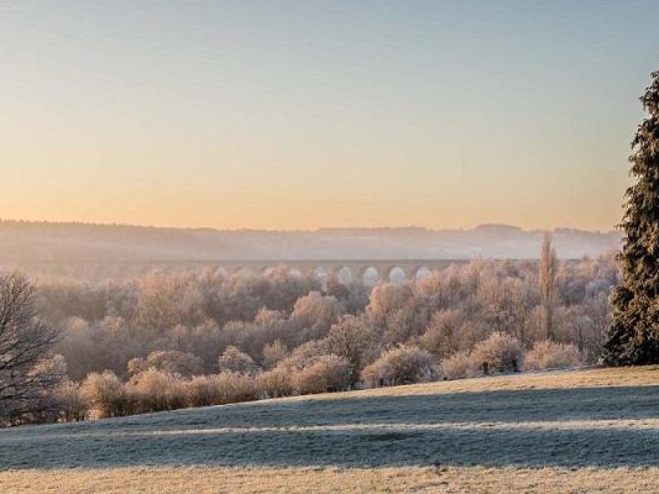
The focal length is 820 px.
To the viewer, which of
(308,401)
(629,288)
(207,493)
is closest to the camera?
(207,493)

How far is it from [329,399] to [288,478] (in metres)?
18.0

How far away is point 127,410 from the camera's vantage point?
61890 millimetres

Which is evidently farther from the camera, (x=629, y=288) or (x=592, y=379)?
(x=629, y=288)

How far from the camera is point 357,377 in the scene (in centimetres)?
7273

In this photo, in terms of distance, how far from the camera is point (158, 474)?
70.2 feet

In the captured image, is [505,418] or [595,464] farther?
[505,418]

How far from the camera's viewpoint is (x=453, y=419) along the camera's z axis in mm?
27699

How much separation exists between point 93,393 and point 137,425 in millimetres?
31426

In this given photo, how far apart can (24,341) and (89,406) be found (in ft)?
31.6

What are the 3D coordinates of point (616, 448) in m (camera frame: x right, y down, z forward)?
(7.24, 5.11, 20.43)

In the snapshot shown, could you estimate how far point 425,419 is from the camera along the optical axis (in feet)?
92.0

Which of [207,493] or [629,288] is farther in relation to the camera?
[629,288]

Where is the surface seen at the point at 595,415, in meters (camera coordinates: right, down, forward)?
(8.61, 5.47, 26.23)

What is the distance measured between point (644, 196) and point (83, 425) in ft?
98.9

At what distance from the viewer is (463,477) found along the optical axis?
18751mm

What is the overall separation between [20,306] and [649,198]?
39666mm

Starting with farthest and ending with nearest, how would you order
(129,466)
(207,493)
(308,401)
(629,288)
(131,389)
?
1. (131,389)
2. (629,288)
3. (308,401)
4. (129,466)
5. (207,493)

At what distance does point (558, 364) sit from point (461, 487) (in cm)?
5561

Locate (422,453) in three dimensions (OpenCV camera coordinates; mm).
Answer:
(2457, 5477, 21701)

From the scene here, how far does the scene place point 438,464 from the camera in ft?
66.5

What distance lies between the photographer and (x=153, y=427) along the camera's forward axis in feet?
101

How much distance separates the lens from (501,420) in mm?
26608
